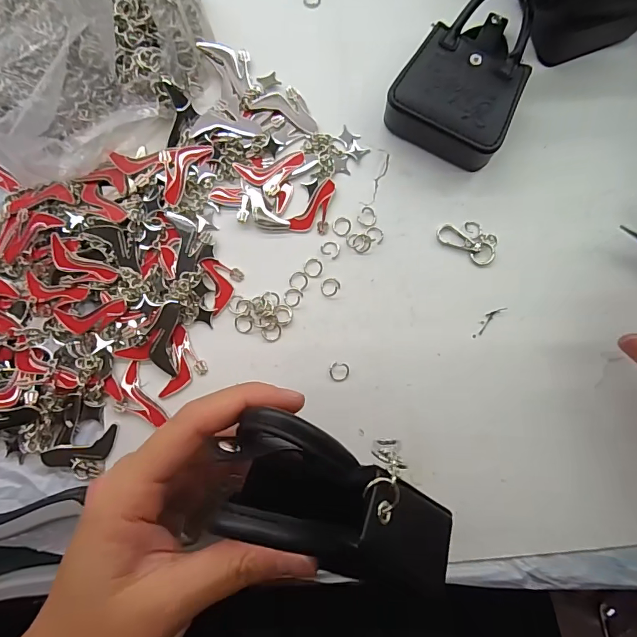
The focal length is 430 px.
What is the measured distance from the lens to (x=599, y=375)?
0.28 metres

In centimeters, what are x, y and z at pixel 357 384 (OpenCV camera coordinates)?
(2.5, 4.2, 27.5)

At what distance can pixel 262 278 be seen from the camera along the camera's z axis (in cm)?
28.2

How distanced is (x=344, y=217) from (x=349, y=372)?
0.339ft

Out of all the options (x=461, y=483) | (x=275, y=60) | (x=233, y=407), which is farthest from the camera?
(x=275, y=60)

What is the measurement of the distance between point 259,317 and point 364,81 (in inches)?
7.19

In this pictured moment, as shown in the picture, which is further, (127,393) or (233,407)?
(127,393)

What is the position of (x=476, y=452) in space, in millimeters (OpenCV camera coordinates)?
(100, 84, 271)

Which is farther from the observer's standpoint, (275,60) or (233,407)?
(275,60)

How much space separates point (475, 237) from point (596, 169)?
4.01 inches

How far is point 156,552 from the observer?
0.537ft

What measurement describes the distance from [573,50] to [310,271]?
0.781ft

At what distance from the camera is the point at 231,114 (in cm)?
28.6

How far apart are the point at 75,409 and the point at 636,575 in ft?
1.18

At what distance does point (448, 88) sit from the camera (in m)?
0.26

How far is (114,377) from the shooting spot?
0.27 meters

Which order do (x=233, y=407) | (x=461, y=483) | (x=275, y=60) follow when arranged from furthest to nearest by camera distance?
1. (x=275, y=60)
2. (x=461, y=483)
3. (x=233, y=407)

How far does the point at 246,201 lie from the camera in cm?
28.3

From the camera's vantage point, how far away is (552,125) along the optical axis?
0.971ft

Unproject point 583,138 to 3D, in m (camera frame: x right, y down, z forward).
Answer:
(0.186, -0.127, 0.297)

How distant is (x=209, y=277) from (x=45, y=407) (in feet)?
0.42

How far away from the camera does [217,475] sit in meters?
0.14
